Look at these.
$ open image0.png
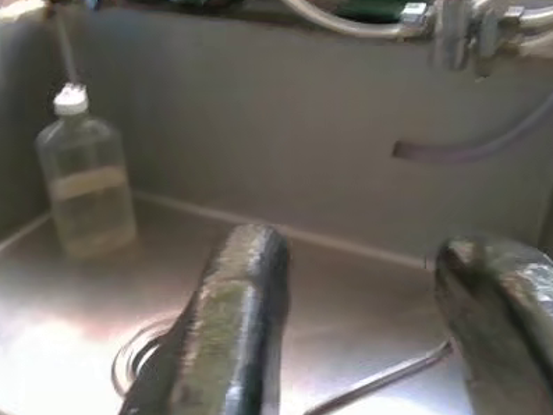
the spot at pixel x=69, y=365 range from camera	471 mm
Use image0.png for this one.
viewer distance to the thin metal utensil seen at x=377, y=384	440 mm
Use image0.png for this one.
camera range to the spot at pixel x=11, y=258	595 mm
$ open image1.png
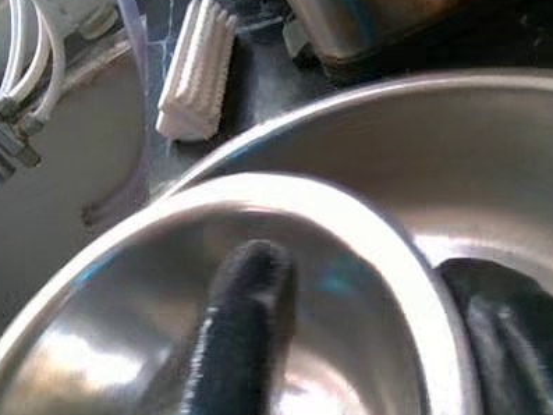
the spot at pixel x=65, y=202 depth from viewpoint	479 mm
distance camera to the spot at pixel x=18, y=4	404 mm
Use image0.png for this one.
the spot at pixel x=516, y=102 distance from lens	441 mm
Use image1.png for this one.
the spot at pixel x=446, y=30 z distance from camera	200 mm
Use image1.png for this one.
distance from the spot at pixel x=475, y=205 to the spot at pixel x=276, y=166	61 mm
